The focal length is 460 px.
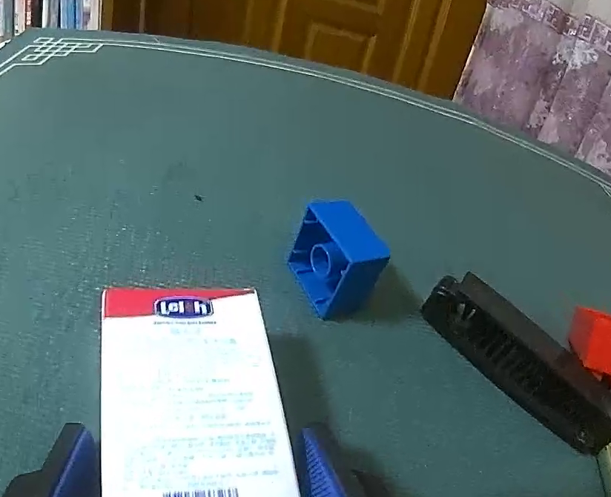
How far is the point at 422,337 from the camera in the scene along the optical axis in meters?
0.186

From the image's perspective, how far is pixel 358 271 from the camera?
0.531ft

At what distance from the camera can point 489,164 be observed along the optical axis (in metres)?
0.376

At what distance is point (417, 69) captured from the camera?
118.4 cm

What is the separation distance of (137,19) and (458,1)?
84.6 centimetres

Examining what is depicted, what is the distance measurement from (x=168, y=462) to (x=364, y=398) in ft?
0.266

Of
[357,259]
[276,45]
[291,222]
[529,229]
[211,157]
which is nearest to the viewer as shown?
[357,259]

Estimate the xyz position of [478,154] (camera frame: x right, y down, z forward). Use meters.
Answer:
(0.157, -0.086, 0.383)

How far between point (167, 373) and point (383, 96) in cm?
38.1

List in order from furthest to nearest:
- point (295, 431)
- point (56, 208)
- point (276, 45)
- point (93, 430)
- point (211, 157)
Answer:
point (276, 45) > point (211, 157) > point (56, 208) > point (295, 431) > point (93, 430)

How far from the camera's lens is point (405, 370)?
0.170 metres

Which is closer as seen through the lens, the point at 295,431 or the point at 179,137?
the point at 295,431

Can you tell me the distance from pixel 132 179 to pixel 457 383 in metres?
0.177

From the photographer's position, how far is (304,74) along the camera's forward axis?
1.339ft

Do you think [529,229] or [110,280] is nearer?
[110,280]

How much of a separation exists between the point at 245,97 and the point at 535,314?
245 millimetres

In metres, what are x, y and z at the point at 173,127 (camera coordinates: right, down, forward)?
(-0.078, -0.077, 0.267)

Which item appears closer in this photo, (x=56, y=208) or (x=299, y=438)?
(x=299, y=438)

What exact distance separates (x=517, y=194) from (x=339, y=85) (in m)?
0.185

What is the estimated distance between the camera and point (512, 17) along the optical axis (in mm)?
765

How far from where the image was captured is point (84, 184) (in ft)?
0.665

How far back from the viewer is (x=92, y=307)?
149 mm

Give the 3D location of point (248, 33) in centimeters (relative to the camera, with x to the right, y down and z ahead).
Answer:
(-12.0, -57.1, 110.7)
